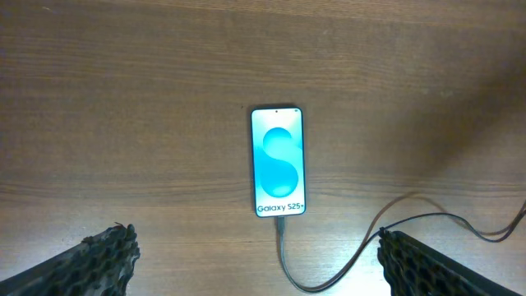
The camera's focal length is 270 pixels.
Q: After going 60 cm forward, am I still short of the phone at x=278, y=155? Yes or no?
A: no
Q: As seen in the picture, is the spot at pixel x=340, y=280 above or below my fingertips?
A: below
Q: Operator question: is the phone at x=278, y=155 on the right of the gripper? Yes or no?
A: yes
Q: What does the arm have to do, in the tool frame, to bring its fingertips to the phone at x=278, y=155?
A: 2.1 cm right, 10.8 cm down and 27.4 cm forward
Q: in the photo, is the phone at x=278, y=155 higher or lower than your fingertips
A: higher
